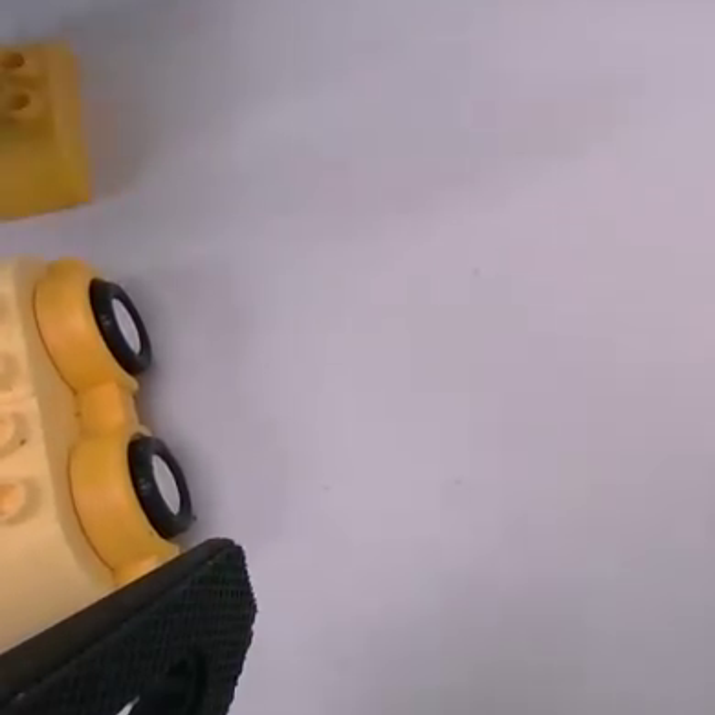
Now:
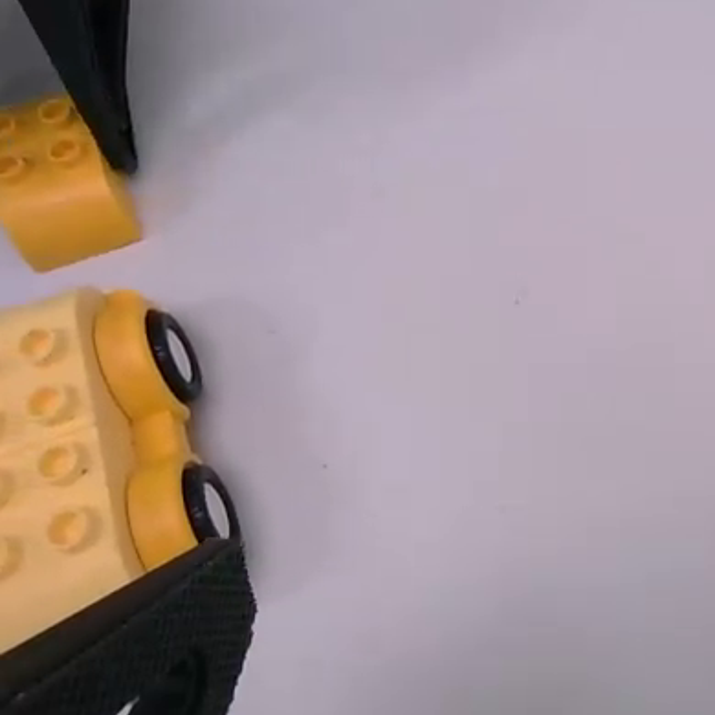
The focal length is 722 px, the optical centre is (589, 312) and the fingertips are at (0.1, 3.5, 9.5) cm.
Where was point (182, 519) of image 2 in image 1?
[128, 491]
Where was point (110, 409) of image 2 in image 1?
[52, 380]
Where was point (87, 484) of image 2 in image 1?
[26, 455]
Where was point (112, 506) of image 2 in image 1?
[53, 478]
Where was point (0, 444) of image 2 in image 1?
out of view
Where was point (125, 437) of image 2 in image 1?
[68, 408]
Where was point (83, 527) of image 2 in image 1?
[22, 498]
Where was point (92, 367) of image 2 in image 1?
[32, 336]
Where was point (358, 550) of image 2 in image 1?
[312, 522]
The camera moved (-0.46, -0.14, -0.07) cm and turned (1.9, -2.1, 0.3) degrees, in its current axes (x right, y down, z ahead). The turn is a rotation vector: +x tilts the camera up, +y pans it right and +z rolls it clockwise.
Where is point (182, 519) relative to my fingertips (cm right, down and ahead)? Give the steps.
In image 1: (128, 491)
Lens distortion: small
With the camera's turn undone = (128, 491) rotated by (-1.9, 2.1, -0.3) degrees = (162, 515)
Parallax in x = 162 − 182 = -20 px
Pixels from centre = 162 − 589 = -427 px
Depth = (focal length × move right − pixels from centre × move ahead) / parallax = (722 × (-0.46) − (-427) × (-0.07)) / (-20) = (-332.12 − 29.89) / (-20) = -362.01 / (-20) = 18.1 cm
Right of the camera = (x − centre x) × depth / focal length = (182 − 589) × 18.1 / 722 = -10.2 cm
Down from the camera = (y − centre y) × depth / focal length = (519 − 312) × 18.1 / 722 = 5.2 cm
Offset = (right, down, depth) − fingertips = (-10.2, 5.2, 18.1) − (0.1, 3.5, 9.5) = (-10.3, 1.7, 8.6) cm
If I closed now, would that point be between the fingertips? no
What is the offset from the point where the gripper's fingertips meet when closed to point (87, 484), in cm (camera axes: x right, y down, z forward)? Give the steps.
In image 1: (26, 455)
Lens distortion: small
With the camera's turn undone = (26, 455) rotated by (-1.9, 2.1, -0.3) degrees = (64, 479)
Parallax in x = 64 − 87 = -23 px
Pixels from centre = 64 − 589 = -525 px
Depth = (focal length × move right − pixels from centre × move ahead) / parallax = (722 × (-0.46) − (-525) × (-0.07)) / (-23) = (-332.12 − 36.75) / (-23) = -368.87 / (-23) = 16.0 cm
Right of the camera ≈ -11.3 cm
Down from the camera ≈ 3.9 cm
Offset = (right, down, depth) − fingertips = (-11.3, 3.9, 16.0) − (0.1, 3.5, 9.5) = (-11.4, 0.4, 6.5) cm
If I closed now, would that point be between the fingertips? no
